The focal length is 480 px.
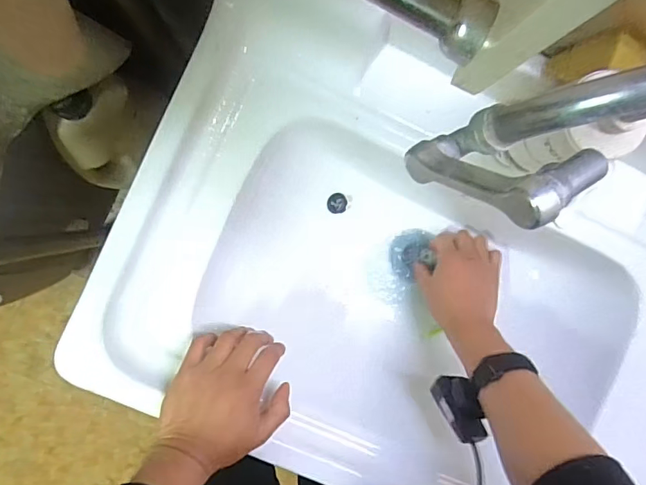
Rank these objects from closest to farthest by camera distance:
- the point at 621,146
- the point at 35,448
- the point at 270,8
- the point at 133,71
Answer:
the point at 621,146
the point at 270,8
the point at 133,71
the point at 35,448

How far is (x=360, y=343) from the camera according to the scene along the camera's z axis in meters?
0.622

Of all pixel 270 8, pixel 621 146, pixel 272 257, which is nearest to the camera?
pixel 621 146

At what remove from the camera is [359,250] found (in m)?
0.634

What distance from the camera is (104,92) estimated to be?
77.3cm

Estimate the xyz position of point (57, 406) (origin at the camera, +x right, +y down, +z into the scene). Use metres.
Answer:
(-0.712, 0.440, 1.279)

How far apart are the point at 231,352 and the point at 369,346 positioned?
0.729 ft

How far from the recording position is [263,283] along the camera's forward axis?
1.870 ft

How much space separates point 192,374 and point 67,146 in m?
0.560

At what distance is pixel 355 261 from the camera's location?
0.632 m

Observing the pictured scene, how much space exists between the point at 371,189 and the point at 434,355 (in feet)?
0.766

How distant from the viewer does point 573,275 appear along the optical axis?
585mm

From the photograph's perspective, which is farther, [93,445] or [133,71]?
[93,445]

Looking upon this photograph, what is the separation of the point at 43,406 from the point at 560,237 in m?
1.328

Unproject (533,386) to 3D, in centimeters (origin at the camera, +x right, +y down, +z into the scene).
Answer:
(19.3, 13.2, 43.7)

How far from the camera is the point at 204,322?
51.1cm

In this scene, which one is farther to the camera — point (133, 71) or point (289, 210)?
point (133, 71)

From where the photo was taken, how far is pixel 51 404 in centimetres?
127.1

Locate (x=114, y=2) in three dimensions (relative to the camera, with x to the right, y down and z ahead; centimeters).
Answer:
(-29.0, -33.3, 66.4)

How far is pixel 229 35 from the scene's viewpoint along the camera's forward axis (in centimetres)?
45.6

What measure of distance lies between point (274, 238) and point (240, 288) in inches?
2.89

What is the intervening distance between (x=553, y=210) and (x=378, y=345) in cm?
45.5

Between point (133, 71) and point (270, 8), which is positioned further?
point (133, 71)
